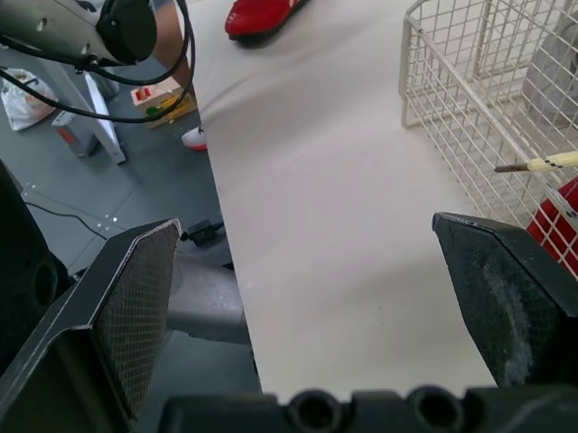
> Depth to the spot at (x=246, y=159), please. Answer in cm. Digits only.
37.2
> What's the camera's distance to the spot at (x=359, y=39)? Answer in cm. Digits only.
45.7
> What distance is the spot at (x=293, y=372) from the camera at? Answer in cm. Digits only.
25.0
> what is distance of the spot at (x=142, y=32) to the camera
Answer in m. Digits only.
0.355
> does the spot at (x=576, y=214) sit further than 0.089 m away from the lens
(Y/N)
Y
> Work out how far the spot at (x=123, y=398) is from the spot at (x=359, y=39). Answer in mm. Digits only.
473
